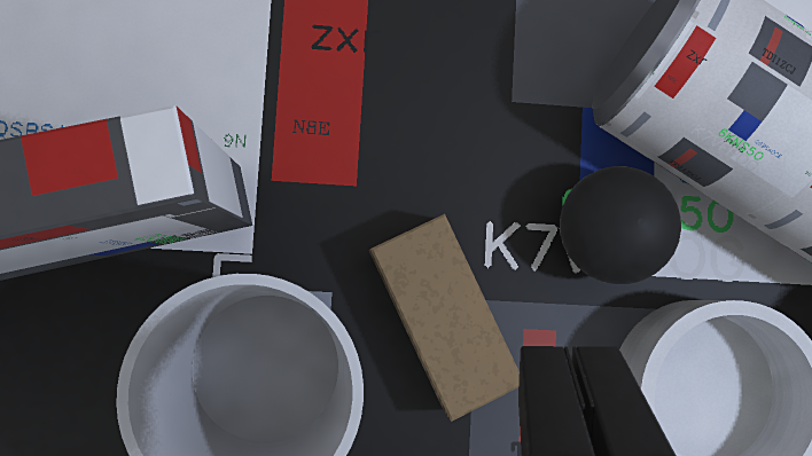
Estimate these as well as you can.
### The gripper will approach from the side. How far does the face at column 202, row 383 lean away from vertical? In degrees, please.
90

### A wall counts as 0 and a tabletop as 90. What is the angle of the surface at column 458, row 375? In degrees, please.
90

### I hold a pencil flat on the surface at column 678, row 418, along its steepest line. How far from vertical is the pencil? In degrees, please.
90

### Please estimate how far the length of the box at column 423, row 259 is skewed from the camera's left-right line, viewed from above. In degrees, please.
65

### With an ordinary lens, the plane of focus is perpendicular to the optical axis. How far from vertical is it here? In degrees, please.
85

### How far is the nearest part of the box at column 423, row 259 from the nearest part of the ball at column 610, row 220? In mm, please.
35

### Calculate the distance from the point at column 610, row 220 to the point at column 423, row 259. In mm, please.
65

